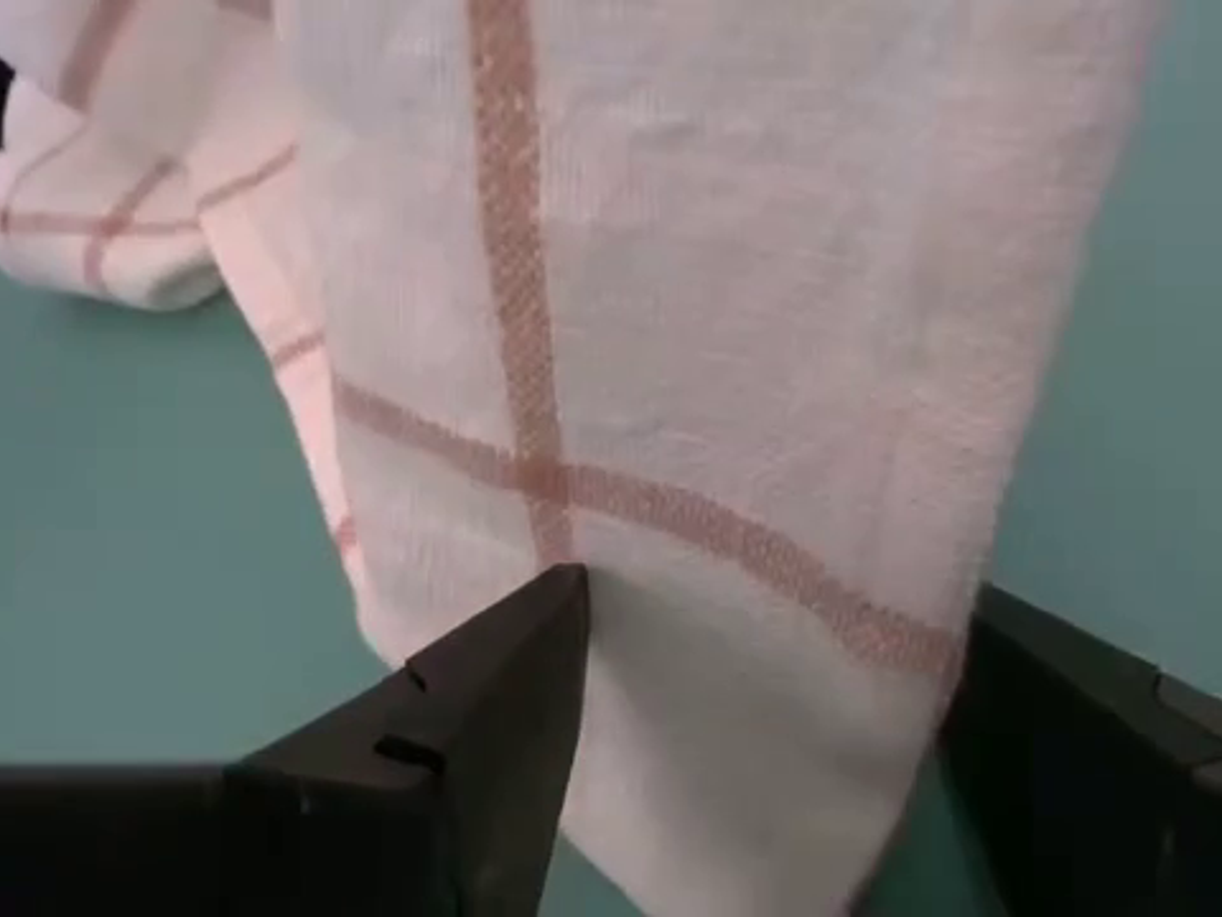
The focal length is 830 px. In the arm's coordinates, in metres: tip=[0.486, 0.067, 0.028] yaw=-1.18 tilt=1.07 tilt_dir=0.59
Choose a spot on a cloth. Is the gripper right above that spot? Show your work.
Cloth: at (647, 245)
Where the gripper would land: (754, 604)
Offset right in the image: about 0.002 m
Offset up in the image: about 0.022 m
Image right, in the arm's axes = (cos(yaw), sin(yaw)) = (cos(-1.18), sin(-1.18)) = (0.381, -0.925)
Image up, in the arm's axes = (-sin(yaw), cos(yaw)) = (0.925, 0.381)
Move = offset right * image right + offset up * image up = 0.002 * (0.381, -0.925) + 0.022 * (0.925, 0.381) = (0.021, 0.007) m
New position = tip + move = (0.486, 0.067) + (0.021, 0.007) = (0.507, 0.074) m
Length of the move = sqrt(0.021^2 + 0.007^2) = 0.022 m
Lined up (within 0.02 m)? 0.022 >= 0.02, so no
